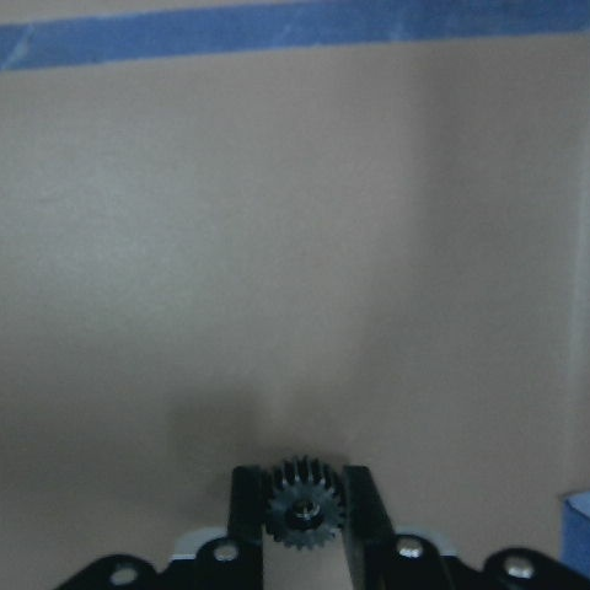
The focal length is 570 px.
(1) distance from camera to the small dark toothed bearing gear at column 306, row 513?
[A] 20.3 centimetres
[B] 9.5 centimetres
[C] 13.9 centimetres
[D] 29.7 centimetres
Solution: C
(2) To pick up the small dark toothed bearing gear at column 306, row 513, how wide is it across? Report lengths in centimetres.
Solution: 1.8 centimetres
